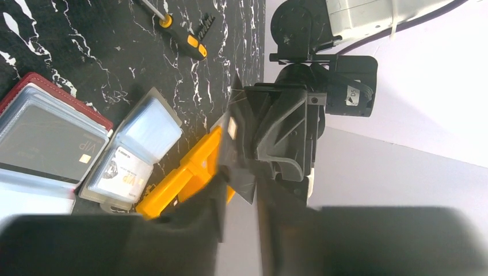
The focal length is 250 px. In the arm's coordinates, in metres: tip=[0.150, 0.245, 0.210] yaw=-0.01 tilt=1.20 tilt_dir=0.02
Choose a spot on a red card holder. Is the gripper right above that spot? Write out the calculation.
Red card holder: at (34, 95)
Going straight down, the gripper lands at: (21, 102)
Offset right in the image ≈ 0.011 m
Offset up in the image ≈ 0.000 m
Image right, in the arm's axes = (cos(yaw), sin(yaw)) = (cos(-0.01), sin(-0.01)) = (1.000, -0.010)
Image up, in the arm's axes = (-sin(yaw), cos(yaw)) = (0.010, 1.000)
Move = offset right × image right + offset up × image up = 0.011 × (1.000, -0.010) + 0.000 × (0.010, 1.000) = (0.011, 0.000) m
Goal = tip + move = (0.150, 0.245) + (0.011, 0.000) = (0.161, 0.245) m
Length of the move = √(0.011² + 0.000²) = 0.011 m
Lined up (within 0.02 m)? 0.011 < 0.02, so yes
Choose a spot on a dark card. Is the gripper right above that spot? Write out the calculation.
Dark card: at (49, 150)
Going straight down, the gripper lands at: (21, 102)
Offset right in the image ≈ -0.010 m (measured in the arm's xy plane; from this camera angle, the point appears right of the landing spot)
Offset up in the image ≈ -0.047 m
Image right, in the arm's axes = (cos(yaw), sin(yaw)) = (cos(-0.01), sin(-0.01)) = (1.000, -0.010)
Image up, in the arm's axes = (-sin(yaw), cos(yaw)) = (0.010, 1.000)
Move = offset right × image right + offset up × image up = -0.010 × (1.000, -0.010) + (-0.047) × (0.010, 1.000) = (-0.010, -0.047) m
Goal = tip + move = (0.150, 0.245) + (-0.010, -0.047) = (0.140, 0.198) m
Length of the move = √((-0.010)² + (-0.047)²) = 0.048 m
Lined up (within 0.02 m)? 0.048 ≥ 0.02, so no
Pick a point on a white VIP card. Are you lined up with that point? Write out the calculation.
White VIP card: at (118, 172)
Going straight down, the gripper lands at: (21, 102)
Offset right in the image ≈ 0.033 m
Offset up in the image ≈ -0.139 m
Image right, in the arm's axes = (cos(yaw), sin(yaw)) = (cos(-0.01), sin(-0.01)) = (1.000, -0.010)
Image up, in the arm's axes = (-sin(yaw), cos(yaw)) = (0.010, 1.000)
Move = offset right × image right + offset up × image up = 0.033 × (1.000, -0.010) + (-0.139) × (0.010, 1.000) = (0.032, -0.139) m
Goal = tip + move = (0.150, 0.245) + (0.032, -0.139) = (0.182, 0.106) m
Length of the move = √(0.032² + (-0.139)²) = 0.143 m
Lined up (within 0.02 m)? 0.143 ≥ 0.02, so no
